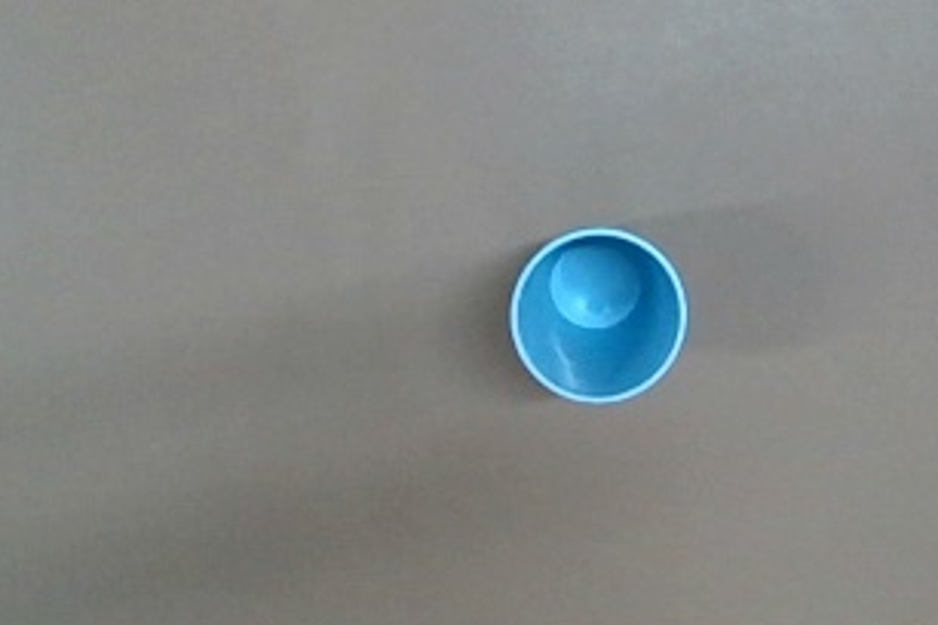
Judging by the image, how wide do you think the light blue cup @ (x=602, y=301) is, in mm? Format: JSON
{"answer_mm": 89}
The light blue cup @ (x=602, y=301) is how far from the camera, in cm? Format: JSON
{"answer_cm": 62.6}
